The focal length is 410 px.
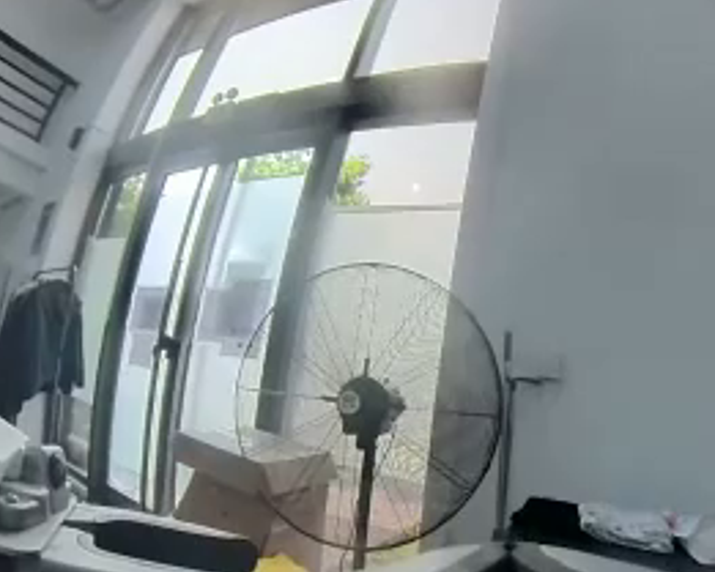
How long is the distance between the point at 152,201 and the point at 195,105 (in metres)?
0.907

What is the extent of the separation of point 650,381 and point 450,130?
1628mm

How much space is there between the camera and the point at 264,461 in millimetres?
1412

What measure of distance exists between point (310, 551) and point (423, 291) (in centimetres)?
93.1

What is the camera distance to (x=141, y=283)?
3123 millimetres

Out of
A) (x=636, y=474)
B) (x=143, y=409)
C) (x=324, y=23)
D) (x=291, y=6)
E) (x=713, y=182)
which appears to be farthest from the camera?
(x=291, y=6)

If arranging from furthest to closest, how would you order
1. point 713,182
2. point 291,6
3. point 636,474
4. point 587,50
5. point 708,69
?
point 291,6, point 587,50, point 708,69, point 713,182, point 636,474

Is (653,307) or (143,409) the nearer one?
(653,307)

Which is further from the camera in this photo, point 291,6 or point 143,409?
point 291,6

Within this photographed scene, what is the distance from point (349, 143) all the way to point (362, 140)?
9.0 centimetres

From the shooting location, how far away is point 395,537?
110.4 centimetres

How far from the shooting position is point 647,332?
3.427 feet

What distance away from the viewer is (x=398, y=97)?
227.8 cm

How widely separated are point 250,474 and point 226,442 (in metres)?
0.265

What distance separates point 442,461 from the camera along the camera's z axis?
1139mm

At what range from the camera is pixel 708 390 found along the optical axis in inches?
35.15

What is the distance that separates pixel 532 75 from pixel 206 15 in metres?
4.113

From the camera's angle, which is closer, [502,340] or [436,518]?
[436,518]

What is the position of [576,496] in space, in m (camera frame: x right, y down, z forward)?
(0.628, 0.645, 1.023)

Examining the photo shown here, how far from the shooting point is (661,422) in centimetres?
94.5

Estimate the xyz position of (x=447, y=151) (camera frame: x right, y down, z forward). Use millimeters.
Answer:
(429, -694, 2081)

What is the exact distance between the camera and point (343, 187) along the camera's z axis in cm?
236.6

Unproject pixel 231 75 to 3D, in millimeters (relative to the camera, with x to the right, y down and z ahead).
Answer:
(-1088, -1689, 3416)
